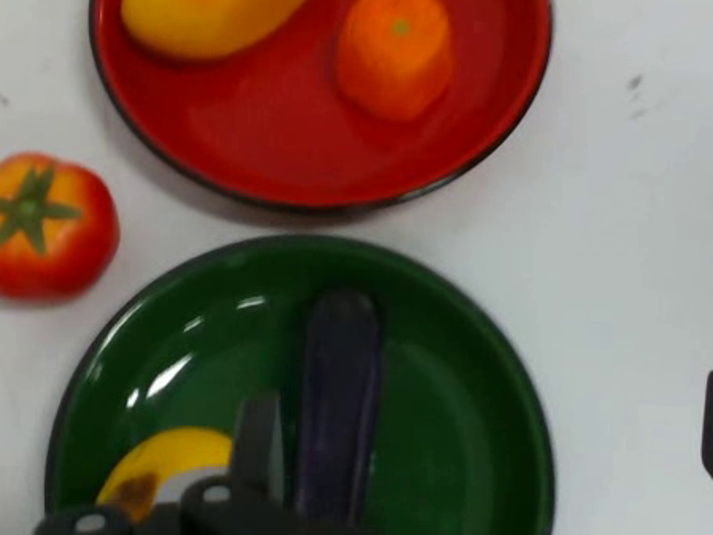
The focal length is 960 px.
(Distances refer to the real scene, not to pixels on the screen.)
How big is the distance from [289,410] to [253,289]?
59 mm

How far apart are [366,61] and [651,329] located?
0.187 metres

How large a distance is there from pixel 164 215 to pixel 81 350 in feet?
0.259

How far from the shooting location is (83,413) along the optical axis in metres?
0.409

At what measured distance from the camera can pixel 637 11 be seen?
1.752 feet

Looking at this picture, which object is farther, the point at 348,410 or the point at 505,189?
the point at 505,189

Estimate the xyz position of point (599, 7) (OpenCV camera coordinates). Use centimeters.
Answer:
(13.2, -14.2, 53.5)

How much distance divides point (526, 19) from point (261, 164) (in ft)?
0.504

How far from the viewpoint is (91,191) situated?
17.09 inches

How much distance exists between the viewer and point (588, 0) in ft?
1.758

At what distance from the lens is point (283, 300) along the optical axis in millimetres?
447

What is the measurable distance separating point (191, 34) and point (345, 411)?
0.668 ft

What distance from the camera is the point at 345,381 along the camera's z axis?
0.409 metres

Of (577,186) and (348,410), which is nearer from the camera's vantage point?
(348,410)

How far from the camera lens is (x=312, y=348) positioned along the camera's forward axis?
16.47 inches

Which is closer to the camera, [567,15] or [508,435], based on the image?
[508,435]

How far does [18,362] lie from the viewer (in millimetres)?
445

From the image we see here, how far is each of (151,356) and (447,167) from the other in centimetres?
16.2

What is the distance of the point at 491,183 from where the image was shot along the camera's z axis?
1.608 feet

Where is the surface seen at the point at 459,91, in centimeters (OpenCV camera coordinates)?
(5.3, -9.0, 49.6)

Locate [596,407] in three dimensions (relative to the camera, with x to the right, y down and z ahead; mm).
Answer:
(110, 64, 444)
